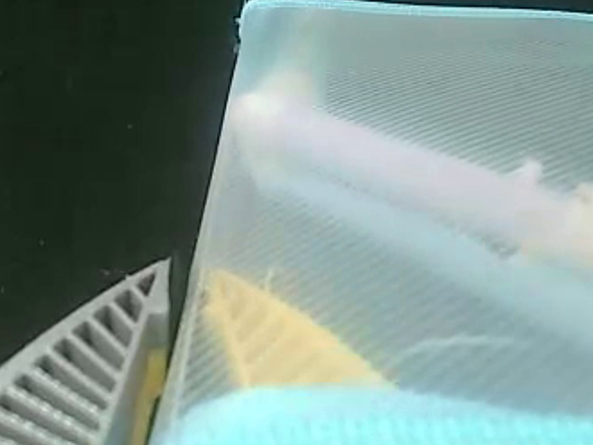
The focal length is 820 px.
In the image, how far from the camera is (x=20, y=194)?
238mm

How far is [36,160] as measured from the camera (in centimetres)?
23.9

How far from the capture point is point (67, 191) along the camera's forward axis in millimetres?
239

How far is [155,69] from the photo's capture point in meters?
0.243

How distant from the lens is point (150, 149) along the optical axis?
241 millimetres
